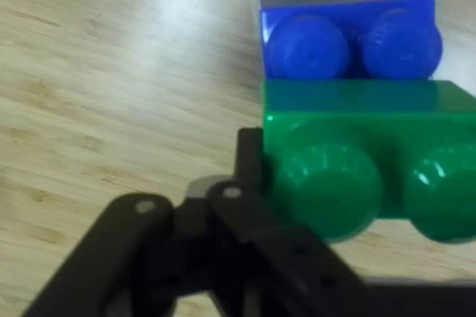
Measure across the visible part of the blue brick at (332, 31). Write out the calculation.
True size: about 5.8 cm
Opposite edges: (261, 31), (438, 31)
Size in the image = 438 - 261 = 177 px
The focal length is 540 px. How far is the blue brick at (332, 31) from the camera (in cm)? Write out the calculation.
Depth = focal length * true size / size in the image = 540 * 5.8 / 177 = 17.7 cm
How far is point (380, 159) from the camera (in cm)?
14.3
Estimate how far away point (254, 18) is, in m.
0.289
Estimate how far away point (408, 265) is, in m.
0.332
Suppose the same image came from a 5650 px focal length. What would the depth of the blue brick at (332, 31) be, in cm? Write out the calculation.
Depth = focal length * true size / size in the image = 5650 * 5.8 / 177 = 185.1 cm
